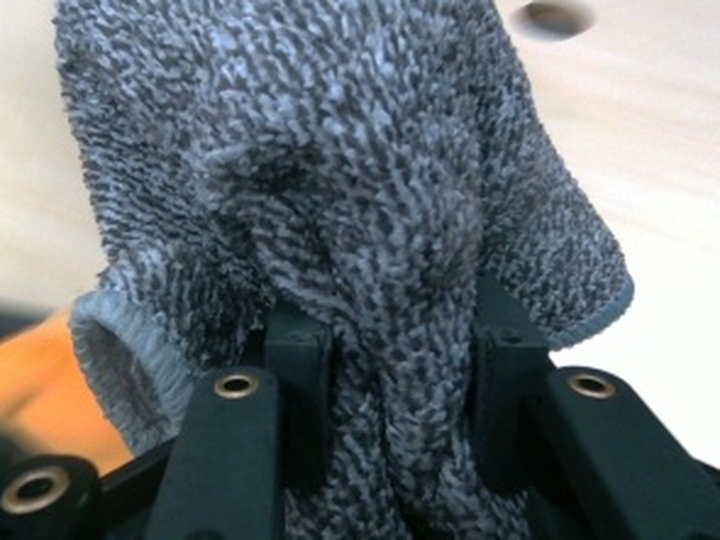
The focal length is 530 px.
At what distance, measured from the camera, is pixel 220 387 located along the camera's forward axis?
2.87 inches

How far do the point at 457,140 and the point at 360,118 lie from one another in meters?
0.02

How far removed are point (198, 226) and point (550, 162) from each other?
0.07 meters

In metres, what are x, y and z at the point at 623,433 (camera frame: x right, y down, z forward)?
(0.031, 0.019, 0.064)

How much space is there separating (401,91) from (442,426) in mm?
49

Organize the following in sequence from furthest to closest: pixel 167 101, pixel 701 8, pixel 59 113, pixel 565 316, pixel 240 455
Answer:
pixel 701 8
pixel 59 113
pixel 565 316
pixel 167 101
pixel 240 455

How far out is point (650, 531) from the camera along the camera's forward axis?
1.96 inches

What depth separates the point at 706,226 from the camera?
29.1 centimetres

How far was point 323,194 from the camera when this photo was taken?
2.92 inches

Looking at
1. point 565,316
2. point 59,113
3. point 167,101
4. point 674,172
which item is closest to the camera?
point 167,101

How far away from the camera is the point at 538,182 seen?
0.337 ft

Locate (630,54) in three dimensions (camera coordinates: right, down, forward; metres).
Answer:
(0.186, -0.148, 0.371)

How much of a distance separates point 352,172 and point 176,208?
0.04 meters

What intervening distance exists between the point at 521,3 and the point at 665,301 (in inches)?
10.22

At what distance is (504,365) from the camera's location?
0.253ft

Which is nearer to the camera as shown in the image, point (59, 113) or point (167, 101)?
point (167, 101)

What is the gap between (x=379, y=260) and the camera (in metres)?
0.07

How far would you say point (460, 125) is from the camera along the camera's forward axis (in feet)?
0.26

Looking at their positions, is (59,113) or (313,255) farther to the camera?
(59,113)

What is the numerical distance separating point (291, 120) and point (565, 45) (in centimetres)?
37.1

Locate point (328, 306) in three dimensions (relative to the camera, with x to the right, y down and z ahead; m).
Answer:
(-0.005, 0.006, 0.081)

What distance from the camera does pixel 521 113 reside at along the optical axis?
0.314 ft
